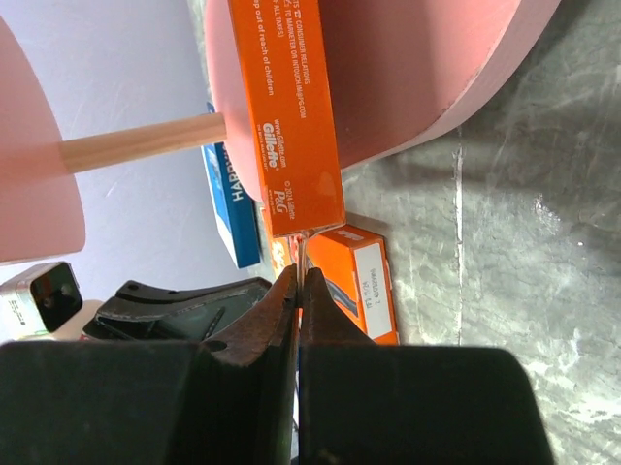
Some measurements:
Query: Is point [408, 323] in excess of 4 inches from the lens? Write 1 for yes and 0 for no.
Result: 1
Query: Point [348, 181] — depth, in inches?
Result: About 9.7 inches
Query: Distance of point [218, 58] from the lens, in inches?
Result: About 13.7 inches
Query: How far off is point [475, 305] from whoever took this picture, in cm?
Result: About 17.1 centimetres
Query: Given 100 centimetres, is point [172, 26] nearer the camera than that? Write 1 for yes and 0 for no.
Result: 1
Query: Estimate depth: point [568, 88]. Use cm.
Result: About 11.0 centimetres
